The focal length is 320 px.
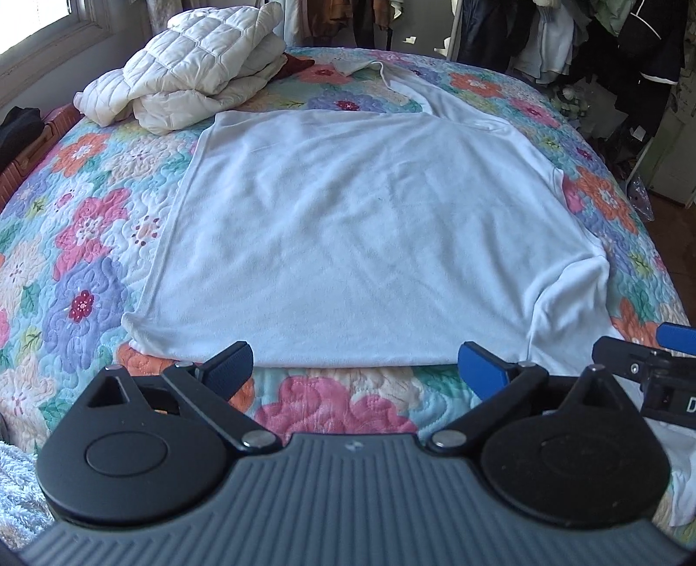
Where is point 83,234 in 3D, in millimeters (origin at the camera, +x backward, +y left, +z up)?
(-385, 429, 57)

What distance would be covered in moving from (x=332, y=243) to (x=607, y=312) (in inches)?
16.03

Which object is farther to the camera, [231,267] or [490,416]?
[231,267]

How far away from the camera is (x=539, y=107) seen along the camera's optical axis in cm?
77.0

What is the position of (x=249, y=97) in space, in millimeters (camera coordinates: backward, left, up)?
(-602, 219, 369)

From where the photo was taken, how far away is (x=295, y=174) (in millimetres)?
463

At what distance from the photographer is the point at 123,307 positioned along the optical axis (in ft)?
1.075

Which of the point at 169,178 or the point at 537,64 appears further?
the point at 537,64

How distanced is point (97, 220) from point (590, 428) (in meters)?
0.597

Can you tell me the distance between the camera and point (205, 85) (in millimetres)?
507

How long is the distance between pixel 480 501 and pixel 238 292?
34.0cm

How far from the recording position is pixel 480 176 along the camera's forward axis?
1.643ft

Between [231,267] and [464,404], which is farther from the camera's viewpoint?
[231,267]

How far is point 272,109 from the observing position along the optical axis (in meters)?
0.600

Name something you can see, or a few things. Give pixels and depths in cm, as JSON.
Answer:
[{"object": "white T-shirt", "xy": [357, 227], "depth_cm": 41.7}, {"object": "flowered quilt", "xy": [82, 243], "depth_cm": 37.5}]

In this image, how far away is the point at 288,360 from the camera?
31.1 cm

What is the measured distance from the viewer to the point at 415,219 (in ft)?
1.410

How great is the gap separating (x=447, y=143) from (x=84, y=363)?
65.9 centimetres
